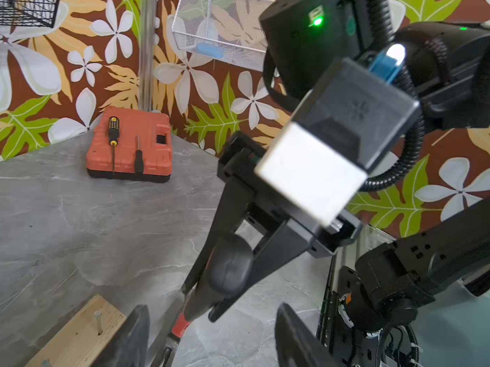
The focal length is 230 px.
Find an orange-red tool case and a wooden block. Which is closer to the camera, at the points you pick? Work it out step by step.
Orange-red tool case: at (149, 125), depth ~ 66.2 cm
Wooden block: at (75, 347), depth ~ 27.4 cm
Depths: 27.4 < 66.2
Answer: wooden block
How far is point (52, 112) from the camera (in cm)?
59.6
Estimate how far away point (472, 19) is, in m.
0.40
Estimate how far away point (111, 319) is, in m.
0.30
